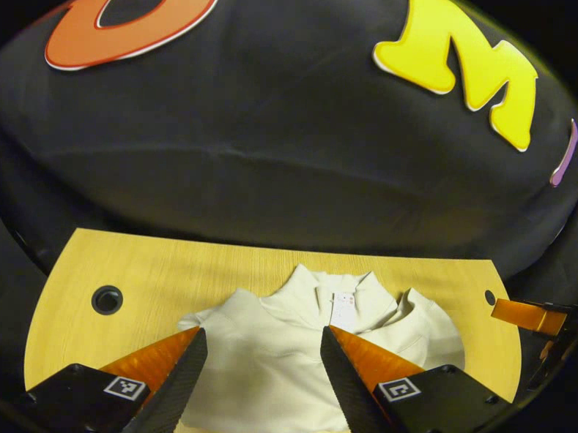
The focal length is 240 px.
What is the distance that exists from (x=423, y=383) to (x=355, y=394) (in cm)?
3.6

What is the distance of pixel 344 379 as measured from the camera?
0.097 meters

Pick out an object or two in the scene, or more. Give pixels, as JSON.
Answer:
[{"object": "table", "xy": [154, 270]}, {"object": "folded garment", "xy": [272, 366]}]

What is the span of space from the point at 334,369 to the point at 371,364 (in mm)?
30

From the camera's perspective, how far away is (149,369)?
0.079m

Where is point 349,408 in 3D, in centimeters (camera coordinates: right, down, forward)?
(3.6, 11.3, 8.0)

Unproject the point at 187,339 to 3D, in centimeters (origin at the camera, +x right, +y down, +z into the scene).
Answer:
(-6.4, 8.7, 11.8)

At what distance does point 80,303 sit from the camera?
0.292 meters

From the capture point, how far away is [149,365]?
0.269 ft

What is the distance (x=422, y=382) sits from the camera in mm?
67

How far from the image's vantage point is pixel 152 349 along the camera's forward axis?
9.7 cm

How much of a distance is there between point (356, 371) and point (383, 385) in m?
0.023

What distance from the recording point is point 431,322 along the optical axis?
1.157 feet

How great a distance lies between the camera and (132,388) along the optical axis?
0.055 metres

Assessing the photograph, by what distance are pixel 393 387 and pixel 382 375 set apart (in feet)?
0.058
